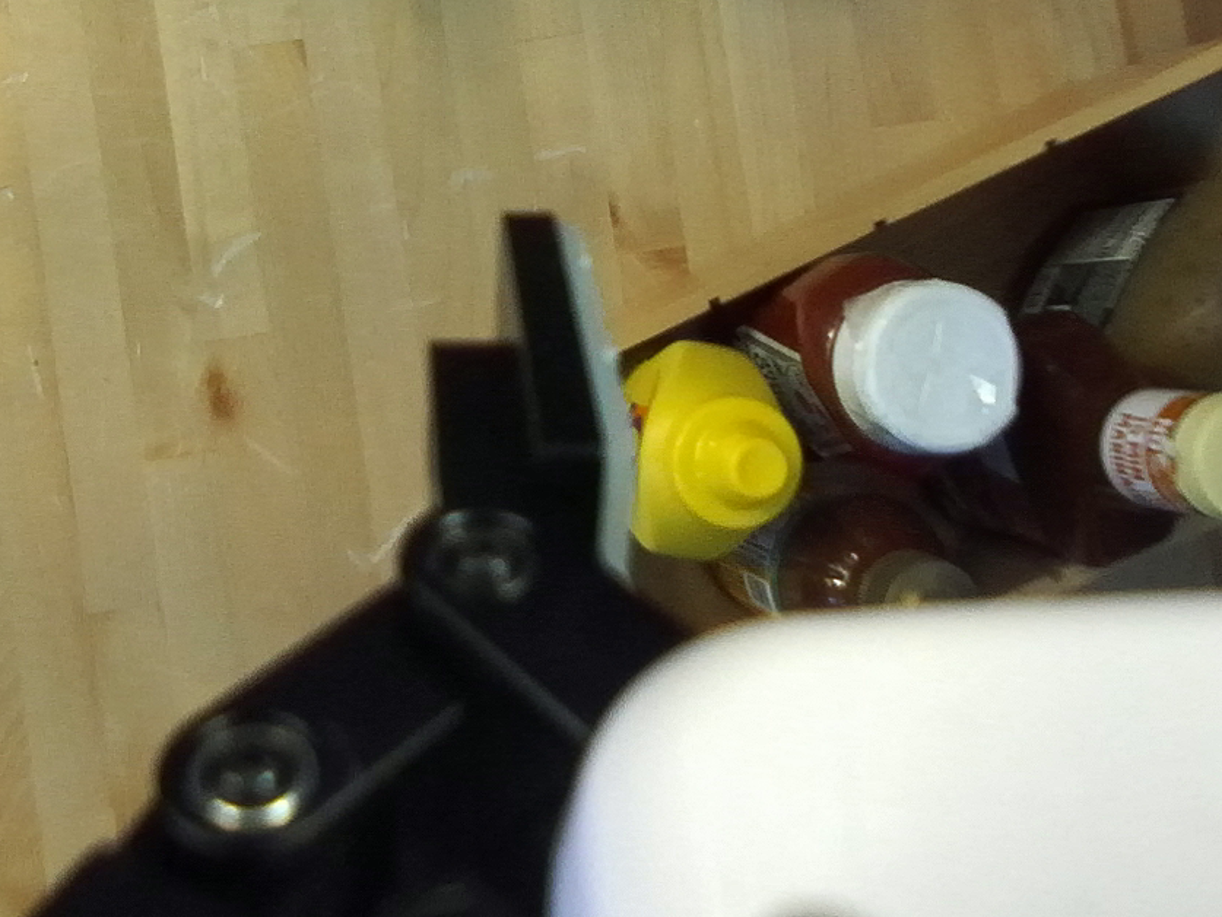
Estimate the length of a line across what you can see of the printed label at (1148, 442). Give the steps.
Physical span ≈ 3.4 cm
Edge pixels: (1142, 504), (1154, 389)
Span in the image = √((1154 − 1142)² + (504 − 389)²) = 116 px
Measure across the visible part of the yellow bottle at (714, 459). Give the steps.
Physical span ≈ 6.6 cm
Edge pixels: (710, 344), (719, 557)
Span in the image = √((719 − 710)² + (557 − 344)²) = 213 px
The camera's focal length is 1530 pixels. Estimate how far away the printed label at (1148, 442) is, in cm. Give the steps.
Depth = focal length × physical span ÷ span in the image = 1530 × 3.4 ÷ 116 = 44.8 cm
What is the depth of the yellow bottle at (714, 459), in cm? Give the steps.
Depth = focal length × physical span ÷ span in the image = 1530 × 6.6 ÷ 213 = 47.4 cm
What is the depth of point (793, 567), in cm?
50.9
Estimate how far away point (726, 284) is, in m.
0.54
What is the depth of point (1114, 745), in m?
0.08
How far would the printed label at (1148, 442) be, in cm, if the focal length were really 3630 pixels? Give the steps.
Depth = focal length × physical span ÷ span in the image = 3630 × 3.4 ÷ 116 = 106.4 cm
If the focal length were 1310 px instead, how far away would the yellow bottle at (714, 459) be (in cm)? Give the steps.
Depth = focal length × physical span ÷ span in the image = 1310 × 6.6 ÷ 213 = 40.6 cm
